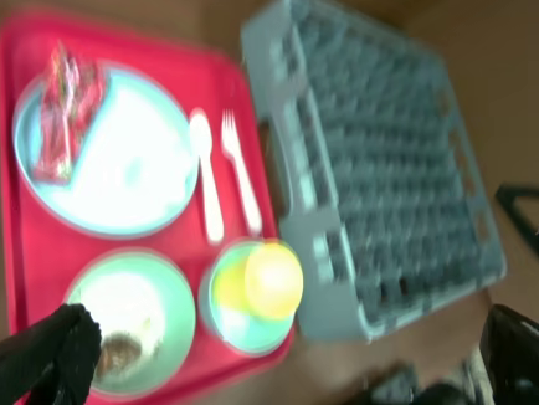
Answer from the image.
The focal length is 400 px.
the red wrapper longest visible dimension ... 0.130m
